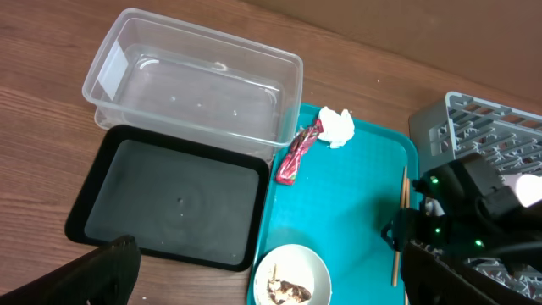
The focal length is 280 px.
### On a centred gripper, which side is a bumper pad against the black tray near (x=174, y=191) least needed, left or right?
right

### To place a caption next to the red wrapper outside the gap between the red wrapper and the gripper, should it sit to the left or right of the red wrapper?
right

### To tow the black tray near (x=174, y=191) closer to the centre of the photo, which side of it should the rope be tied to, left or right?
right

